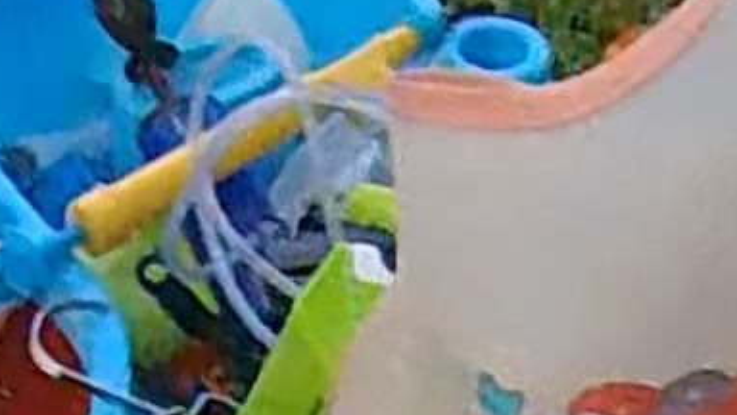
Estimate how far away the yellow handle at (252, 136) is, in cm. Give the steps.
Edges: (73, 233), (420, 42)
Physical span ≈ 18.6 cm
Span in the image = sqrt((420 - 73)^2 + (233 - 42)^2) = 396 px
Focal length ≈ 1490 px
Depth = focal length * physical span / span in the image = 1490 * 18.6 / 396 = 70.0 cm
